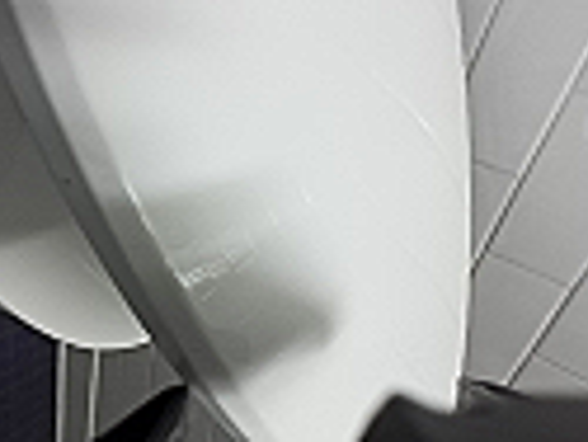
Work out how far the point at (x=580, y=96) is from the camera's viewpoint. [mm] Roughly is fine. Number only.

364

Is it the case that the point at (x=538, y=190) lies farther from the camera than the point at (x=54, y=411)?

No

depth from camera for the point at (x=496, y=119)
[mm] Roughly is fine. Number only.

399

